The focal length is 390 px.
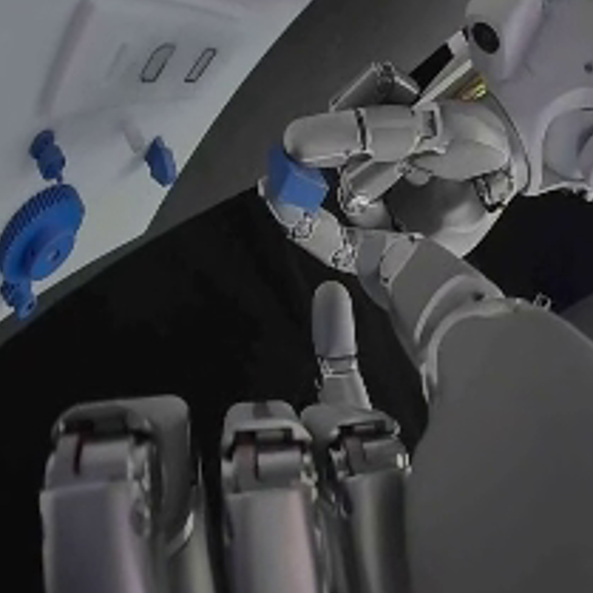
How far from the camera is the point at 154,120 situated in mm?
256

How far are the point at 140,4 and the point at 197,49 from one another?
0.191 ft

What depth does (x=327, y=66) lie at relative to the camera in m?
0.409

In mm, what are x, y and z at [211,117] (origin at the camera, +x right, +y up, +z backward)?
(-76, 119, -320)

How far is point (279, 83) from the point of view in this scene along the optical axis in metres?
0.367

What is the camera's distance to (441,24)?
0.501 m

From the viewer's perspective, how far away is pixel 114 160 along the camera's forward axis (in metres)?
0.255

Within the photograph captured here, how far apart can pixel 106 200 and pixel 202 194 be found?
0.196 metres

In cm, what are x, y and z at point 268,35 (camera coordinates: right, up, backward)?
(-2.9, 15.0, -26.6)

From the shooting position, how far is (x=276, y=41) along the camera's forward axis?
0.289 metres

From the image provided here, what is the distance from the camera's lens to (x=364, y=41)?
401 mm

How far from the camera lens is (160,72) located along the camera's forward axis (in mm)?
205

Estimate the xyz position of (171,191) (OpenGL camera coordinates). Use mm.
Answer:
(-130, 86, -394)

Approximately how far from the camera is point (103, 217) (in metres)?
0.302
